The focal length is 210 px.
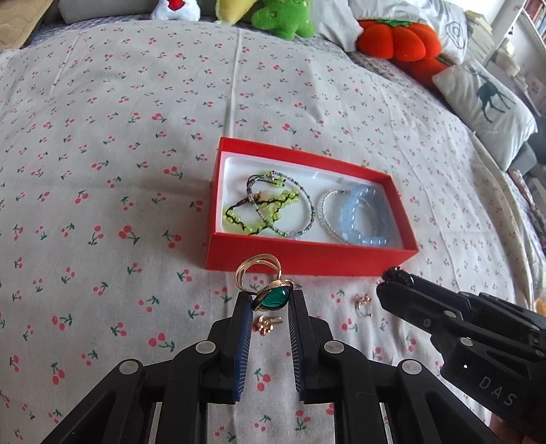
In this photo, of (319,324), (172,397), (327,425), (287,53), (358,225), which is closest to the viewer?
(172,397)

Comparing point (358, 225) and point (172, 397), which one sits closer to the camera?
point (172, 397)

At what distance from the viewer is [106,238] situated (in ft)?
0.552

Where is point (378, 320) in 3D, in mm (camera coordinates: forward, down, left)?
(215, 87, -101)

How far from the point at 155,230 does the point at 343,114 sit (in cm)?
33.1

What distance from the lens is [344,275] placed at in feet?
0.734

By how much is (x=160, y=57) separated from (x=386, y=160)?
0.377 meters

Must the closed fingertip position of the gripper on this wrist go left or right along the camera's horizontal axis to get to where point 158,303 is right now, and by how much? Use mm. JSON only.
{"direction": "left", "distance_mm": 83}

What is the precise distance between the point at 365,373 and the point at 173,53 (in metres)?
0.433

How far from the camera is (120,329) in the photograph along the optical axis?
0.472 feet

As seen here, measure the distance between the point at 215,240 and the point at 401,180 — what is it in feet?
0.952

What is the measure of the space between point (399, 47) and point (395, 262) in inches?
29.93

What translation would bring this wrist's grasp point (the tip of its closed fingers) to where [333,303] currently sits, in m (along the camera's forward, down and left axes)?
(0.079, 0.030, -0.052)

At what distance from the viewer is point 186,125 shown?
254 mm

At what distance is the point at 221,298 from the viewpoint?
0.182 meters

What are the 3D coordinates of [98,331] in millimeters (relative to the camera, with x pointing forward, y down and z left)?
(136, 72, 124)

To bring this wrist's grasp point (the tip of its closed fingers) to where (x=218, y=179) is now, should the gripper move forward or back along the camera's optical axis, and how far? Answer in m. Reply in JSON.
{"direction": "forward", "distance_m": 0.046}

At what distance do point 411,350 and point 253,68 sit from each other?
431mm

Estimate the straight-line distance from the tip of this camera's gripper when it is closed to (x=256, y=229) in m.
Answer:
0.061

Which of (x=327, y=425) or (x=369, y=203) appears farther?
(x=369, y=203)

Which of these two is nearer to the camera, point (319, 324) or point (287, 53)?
point (319, 324)

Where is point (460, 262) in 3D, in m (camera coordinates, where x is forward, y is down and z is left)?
(0.291, 0.047, -0.273)

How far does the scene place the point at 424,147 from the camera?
42.4 centimetres

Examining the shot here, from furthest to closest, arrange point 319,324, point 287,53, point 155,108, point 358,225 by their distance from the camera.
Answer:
1. point 287,53
2. point 155,108
3. point 358,225
4. point 319,324

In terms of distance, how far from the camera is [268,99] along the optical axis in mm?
327

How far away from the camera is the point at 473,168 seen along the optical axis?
1.474ft

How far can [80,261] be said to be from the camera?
0.500ft
